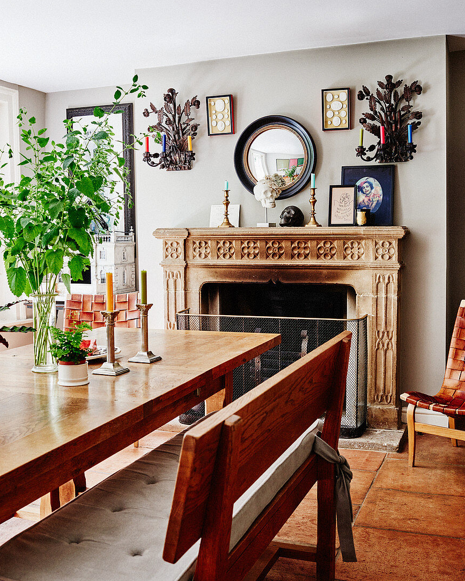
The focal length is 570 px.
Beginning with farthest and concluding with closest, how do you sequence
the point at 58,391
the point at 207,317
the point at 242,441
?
the point at 207,317
the point at 58,391
the point at 242,441

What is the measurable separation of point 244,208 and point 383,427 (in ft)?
6.00

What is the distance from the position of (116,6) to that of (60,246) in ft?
6.69

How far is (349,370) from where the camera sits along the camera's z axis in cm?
361

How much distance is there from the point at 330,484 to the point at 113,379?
2.57ft

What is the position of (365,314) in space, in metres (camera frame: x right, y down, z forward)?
(0.88, 0.16, 3.76)

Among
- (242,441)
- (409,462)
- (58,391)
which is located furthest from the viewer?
(409,462)

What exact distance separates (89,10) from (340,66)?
170cm

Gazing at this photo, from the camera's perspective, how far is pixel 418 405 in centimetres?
314

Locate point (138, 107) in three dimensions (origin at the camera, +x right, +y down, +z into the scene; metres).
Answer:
(-0.73, -1.42, 4.44)

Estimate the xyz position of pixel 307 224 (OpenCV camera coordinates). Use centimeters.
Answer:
(52, -46, 397)

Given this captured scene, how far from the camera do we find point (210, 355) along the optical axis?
2159 millimetres

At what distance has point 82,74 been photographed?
466 centimetres

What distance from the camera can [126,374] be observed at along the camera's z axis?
186 cm

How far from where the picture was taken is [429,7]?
10.6 ft

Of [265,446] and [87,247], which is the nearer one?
[265,446]

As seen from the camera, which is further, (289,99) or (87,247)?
(289,99)

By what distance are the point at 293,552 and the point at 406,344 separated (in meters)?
2.21

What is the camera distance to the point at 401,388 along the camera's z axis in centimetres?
392

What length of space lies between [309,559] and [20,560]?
106cm

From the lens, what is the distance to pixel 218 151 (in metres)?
4.28

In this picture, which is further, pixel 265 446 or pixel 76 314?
pixel 76 314

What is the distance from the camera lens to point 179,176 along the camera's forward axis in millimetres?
4382
